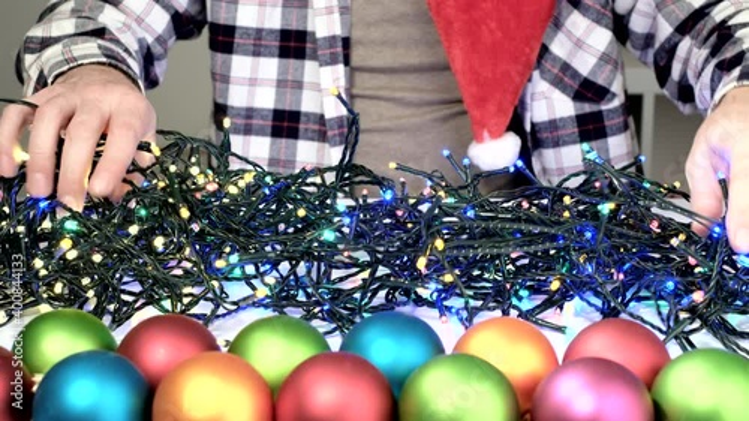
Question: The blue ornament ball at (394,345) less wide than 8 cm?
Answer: Yes

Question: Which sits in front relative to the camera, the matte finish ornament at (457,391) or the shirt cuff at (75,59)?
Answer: The matte finish ornament

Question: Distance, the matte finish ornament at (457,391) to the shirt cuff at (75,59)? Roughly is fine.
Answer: 71 cm

